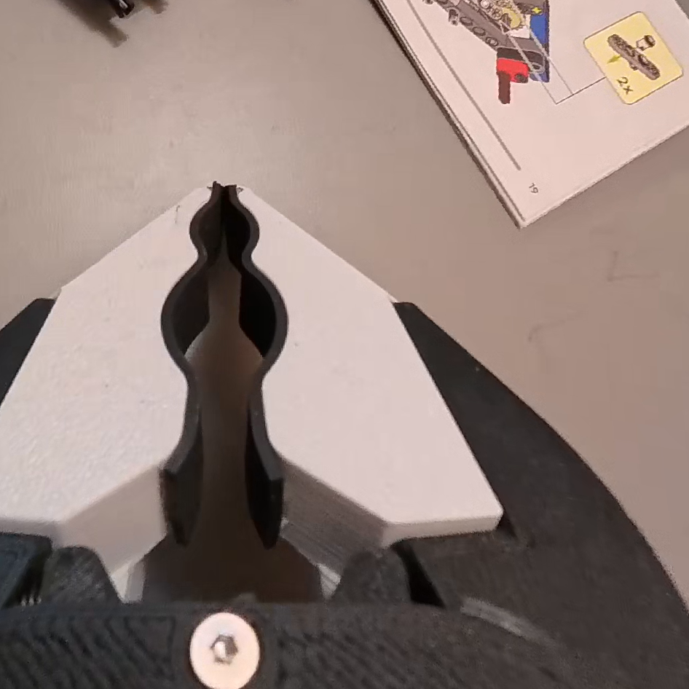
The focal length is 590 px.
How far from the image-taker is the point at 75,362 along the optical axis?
0.258ft

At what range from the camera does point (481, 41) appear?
18.2 centimetres

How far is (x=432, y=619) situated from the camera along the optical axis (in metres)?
0.060

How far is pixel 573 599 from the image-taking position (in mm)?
68

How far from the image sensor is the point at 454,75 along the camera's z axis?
17.7 cm

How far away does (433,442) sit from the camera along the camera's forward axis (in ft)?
0.260

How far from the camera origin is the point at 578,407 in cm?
17.9

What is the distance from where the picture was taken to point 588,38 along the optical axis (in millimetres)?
198

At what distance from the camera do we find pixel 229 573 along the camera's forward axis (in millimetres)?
140
